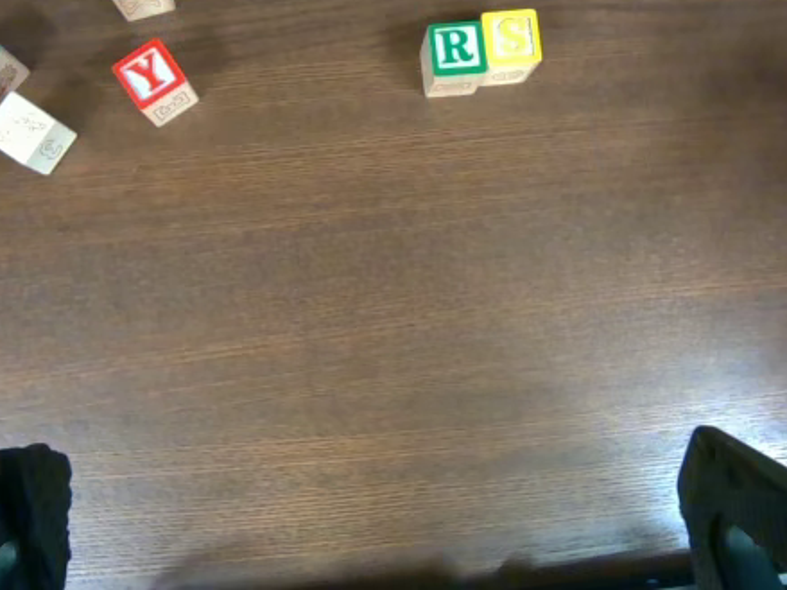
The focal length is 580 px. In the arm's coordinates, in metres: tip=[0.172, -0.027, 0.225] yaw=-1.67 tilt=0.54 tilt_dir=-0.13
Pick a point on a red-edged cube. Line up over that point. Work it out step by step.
Red-edged cube: pixel (151, 78)
Going straight down, the gripper lands at: (349, 363)
Gap right in the image ≈ -0.107 m
Gap up in the image ≈ 0.153 m
Image right, in the arm's axes = (cos(yaw), sin(yaw)) = (cos(-1.67), sin(-1.67)) = (-0.099, -0.995)
Image up, in the arm's axes = (-sin(yaw), cos(yaw)) = (0.995, -0.099)
Move = gap right * image right + gap up * image up = -0.107 * (-0.099, -0.995) + 0.153 * (0.995, -0.099) = (0.163, 0.091) m
Goal = tip + move = (0.172, -0.027) + (0.163, 0.091) = (0.335, 0.064) m
Length of the move = sqrt(0.163^2 + 0.091^2) = 0.187 m
Already lined up (within 0.02 m)? 0.187 >= 0.02, so no
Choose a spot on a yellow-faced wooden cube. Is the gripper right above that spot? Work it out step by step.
Yellow-faced wooden cube: pixel (510, 26)
Going straight down, the gripper lands at: (349, 363)
Gap right in the image ≈ 0.087 m
Gap up in the image ≈ 0.186 m
Image right, in the arm's axes = (cos(yaw), sin(yaw)) = (cos(-1.67), sin(-1.67)) = (-0.099, -0.995)
Image up, in the arm's axes = (-sin(yaw), cos(yaw)) = (0.995, -0.099)
Move = gap right * image right + gap up * image up = 0.087 * (-0.099, -0.995) + 0.186 * (0.995, -0.099) = (0.176, -0.105) m
Goal = tip + move = (0.172, -0.027) + (0.176, -0.105) = (0.348, -0.132) m
Length of the move = sqrt(0.176^2 + (-0.105)^2) = 0.205 m
Lined up (within 0.02 m)? 0.205 >= 0.02, so no
